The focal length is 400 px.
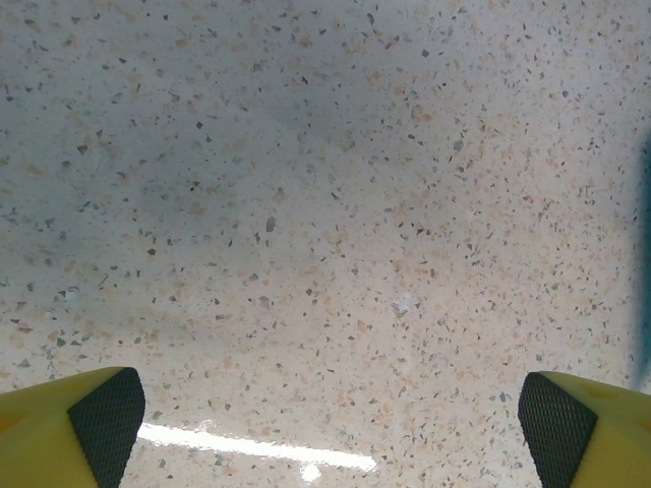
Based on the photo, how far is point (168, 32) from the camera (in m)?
0.128

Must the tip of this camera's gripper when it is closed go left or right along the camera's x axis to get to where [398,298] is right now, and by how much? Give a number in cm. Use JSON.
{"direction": "right", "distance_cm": 2.9}

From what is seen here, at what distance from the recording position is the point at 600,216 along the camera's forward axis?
0.194 m

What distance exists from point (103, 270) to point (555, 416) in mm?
132

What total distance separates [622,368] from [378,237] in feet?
0.529

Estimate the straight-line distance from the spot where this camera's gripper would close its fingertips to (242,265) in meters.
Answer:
0.064

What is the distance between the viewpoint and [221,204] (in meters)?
0.138

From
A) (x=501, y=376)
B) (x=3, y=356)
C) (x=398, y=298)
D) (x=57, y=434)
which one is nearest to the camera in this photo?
(x=57, y=434)

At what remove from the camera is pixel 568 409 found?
76 millimetres

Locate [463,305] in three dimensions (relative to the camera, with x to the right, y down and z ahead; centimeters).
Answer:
(6.0, 2.7, 17.3)

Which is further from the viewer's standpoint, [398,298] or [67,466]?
[398,298]

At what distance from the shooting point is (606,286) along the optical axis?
20.0 centimetres

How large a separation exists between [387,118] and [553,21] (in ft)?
0.310

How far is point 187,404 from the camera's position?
0.462 feet

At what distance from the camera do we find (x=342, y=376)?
15.9 cm

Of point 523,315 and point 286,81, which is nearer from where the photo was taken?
point 286,81

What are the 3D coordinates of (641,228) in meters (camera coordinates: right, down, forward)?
(0.164, -0.008, 0.203)

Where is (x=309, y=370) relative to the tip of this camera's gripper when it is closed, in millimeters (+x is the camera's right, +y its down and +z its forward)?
(-7, 15, 61)

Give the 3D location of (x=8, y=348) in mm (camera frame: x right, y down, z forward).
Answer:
(-99, 33, 122)

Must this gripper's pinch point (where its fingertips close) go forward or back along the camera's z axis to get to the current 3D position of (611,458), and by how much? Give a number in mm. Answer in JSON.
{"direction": "back", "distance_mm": 29}

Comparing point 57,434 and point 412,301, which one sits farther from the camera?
point 412,301

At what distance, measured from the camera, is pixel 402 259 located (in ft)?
0.532

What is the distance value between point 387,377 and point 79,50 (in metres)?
0.160

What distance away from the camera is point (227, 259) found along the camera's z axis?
0.141 meters

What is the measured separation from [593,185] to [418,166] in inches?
3.83

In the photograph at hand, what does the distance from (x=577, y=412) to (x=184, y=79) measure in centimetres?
14.0

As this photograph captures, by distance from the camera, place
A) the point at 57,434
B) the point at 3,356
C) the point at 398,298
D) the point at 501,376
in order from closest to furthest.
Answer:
the point at 57,434 < the point at 3,356 < the point at 398,298 < the point at 501,376
